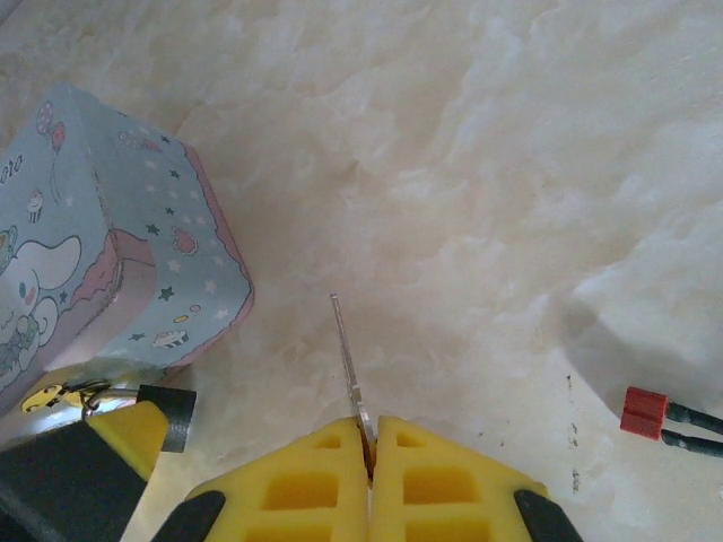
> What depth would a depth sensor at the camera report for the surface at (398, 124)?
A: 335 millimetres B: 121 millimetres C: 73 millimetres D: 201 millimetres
D: 201 millimetres
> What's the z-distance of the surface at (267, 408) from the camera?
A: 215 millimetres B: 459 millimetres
A: 215 millimetres
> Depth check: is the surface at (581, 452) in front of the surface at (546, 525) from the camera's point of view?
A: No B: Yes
A: No
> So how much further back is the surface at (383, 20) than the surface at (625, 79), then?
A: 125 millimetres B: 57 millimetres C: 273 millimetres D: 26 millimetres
B: 57 millimetres
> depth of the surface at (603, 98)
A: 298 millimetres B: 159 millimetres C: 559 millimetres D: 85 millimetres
B: 159 millimetres
